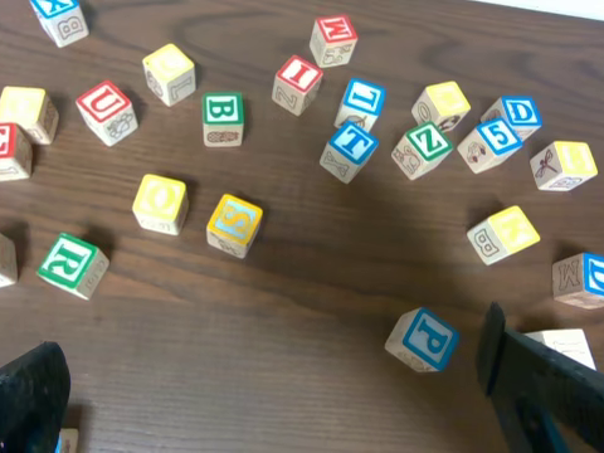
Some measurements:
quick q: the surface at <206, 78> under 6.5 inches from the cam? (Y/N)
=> N
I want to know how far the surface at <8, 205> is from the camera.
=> ~10.9 inches
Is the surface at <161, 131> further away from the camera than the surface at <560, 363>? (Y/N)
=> Y
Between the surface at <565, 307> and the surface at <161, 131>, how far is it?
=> ~13.6 inches
